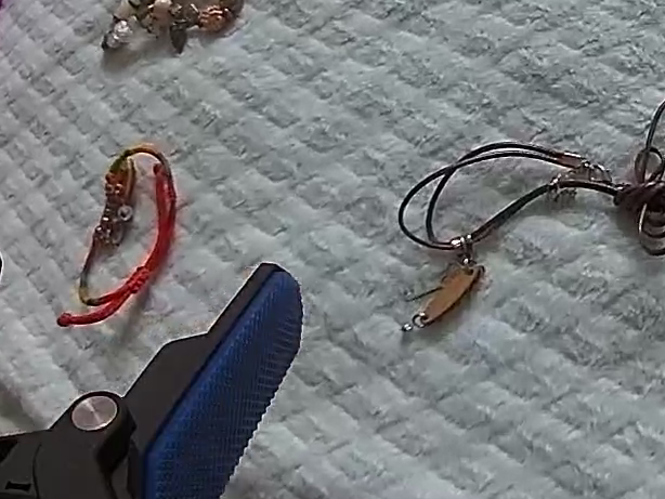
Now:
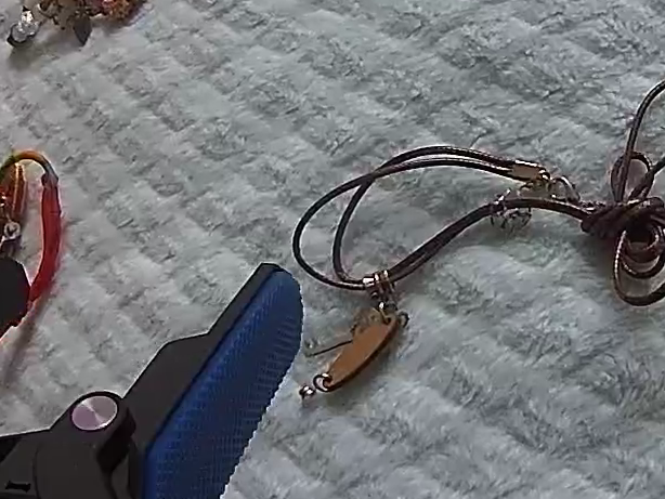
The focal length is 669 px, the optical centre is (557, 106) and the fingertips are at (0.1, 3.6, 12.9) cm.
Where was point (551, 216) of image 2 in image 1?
[590, 193]
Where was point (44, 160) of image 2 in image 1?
[158, 153]
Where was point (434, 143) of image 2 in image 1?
[502, 139]
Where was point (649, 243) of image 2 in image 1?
[663, 213]
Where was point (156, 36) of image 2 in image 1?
[254, 48]
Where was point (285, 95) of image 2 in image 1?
[378, 100]
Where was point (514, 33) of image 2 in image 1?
[561, 55]
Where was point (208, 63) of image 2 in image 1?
[306, 72]
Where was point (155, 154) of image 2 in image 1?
[264, 146]
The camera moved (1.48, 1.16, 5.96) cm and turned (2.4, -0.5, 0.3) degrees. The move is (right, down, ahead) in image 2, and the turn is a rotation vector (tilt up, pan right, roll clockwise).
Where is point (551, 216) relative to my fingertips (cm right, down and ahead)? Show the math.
In image 1: (590, 193)
Lens distortion: small
With the camera's turn undone = (590, 193) rotated by (-2.4, 0.5, -0.3) degrees = (597, 222)
Disparity in x = 597 - 551 = 46 px
Pixels from centre = 597 - 557 = 40 px
Depth = (focal length * move right - pixels from centre * move ahead) / disparity = (669 * 1.48 - 40 * 5.96) / 46 = (990.12 - 238.4) / 46 = 751.72 / 46 = 16.3 cm
Right of the camera = (x - centre x) * depth / focal length = (551 - 557) * 16.3 / 669 = -0.1 cm
Down from the camera = (y - centre y) * depth / focal length = (216 - 106) * 16.3 / 669 = 2.7 cm
From the fingertips = (right, down, depth) - fingertips = (-0.1, 2.7, 16.3) - (0.1, 3.6, 12.9) = (-0.2, -0.9, 3.4) cm
If I closed now, would that point be between the fingertips? no
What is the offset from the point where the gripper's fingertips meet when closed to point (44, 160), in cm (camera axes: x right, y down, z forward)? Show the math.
In image 1: (158, 153)
Lens distortion: too large to triangulate
Depth: about 17.7 cm
Right of the camera: about -17.4 cm
Down from the camera: about 1.8 cm
From the fingertips = (right, down, depth) - fingertips = (-17.4, 1.8, 17.7) - (0.1, 3.6, 12.9) = (-17.5, -1.8, 4.8) cm
If I closed now, would that point be between the fingertips? no
